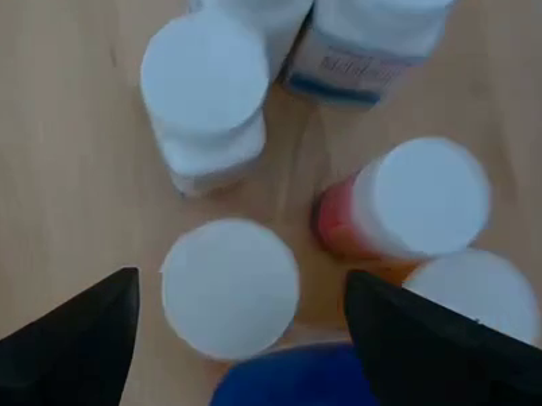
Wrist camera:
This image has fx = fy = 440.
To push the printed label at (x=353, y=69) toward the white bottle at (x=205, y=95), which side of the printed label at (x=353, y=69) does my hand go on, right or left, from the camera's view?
right
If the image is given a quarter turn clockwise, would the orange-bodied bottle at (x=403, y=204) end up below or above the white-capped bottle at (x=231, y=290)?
below
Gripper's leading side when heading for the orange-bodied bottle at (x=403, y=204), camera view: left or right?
right
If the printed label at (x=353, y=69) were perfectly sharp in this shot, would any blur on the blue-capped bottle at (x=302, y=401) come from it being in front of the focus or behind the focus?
in front of the focus
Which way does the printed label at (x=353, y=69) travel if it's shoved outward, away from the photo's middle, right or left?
right
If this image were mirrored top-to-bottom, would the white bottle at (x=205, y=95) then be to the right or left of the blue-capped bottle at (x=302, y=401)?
left
